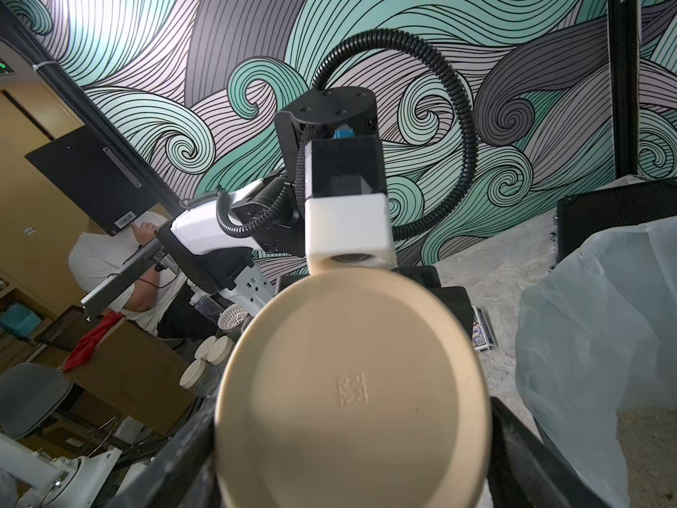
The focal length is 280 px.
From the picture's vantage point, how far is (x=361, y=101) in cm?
18.4

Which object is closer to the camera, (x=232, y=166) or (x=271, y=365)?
(x=271, y=365)

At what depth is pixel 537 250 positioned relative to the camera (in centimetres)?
62.6

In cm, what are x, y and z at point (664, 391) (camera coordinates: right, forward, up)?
(37.4, 30.5, -14.8)

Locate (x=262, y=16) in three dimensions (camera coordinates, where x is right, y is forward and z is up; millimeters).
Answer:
(-144, 555, 427)

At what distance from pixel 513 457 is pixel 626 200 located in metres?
0.70

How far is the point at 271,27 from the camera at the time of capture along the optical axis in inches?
22.16

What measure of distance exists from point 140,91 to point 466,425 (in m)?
0.81

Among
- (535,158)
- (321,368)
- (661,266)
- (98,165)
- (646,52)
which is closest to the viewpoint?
(321,368)

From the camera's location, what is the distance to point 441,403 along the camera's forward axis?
0.254ft

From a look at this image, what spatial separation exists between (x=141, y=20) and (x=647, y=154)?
1079 millimetres

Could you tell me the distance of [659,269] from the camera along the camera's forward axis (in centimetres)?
23.1

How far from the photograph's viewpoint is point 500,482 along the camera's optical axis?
0.08 metres

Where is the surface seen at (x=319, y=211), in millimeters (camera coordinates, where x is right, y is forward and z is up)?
(-6, 102, 14)

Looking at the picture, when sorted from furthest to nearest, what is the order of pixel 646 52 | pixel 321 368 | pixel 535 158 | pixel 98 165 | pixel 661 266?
pixel 98 165, pixel 535 158, pixel 646 52, pixel 661 266, pixel 321 368

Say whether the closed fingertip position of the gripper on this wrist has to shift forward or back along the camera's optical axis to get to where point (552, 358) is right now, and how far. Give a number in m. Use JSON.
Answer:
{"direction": "forward", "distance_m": 0.120}

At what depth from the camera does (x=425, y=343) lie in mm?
85

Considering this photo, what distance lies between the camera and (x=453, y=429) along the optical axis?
0.07m

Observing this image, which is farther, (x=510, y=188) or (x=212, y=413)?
(x=510, y=188)

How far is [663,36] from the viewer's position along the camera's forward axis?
0.47 metres

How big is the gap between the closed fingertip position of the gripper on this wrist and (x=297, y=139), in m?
0.16

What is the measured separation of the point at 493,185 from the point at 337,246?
757mm

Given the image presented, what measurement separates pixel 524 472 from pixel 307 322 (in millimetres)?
68

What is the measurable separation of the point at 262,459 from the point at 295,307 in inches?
1.50

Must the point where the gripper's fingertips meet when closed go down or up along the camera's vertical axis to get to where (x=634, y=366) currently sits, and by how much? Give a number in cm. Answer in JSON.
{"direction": "down", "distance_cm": 4.4}

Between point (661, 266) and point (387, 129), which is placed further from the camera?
point (387, 129)

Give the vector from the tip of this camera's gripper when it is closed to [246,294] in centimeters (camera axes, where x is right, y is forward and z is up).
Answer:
(-15.7, 38.9, -1.3)
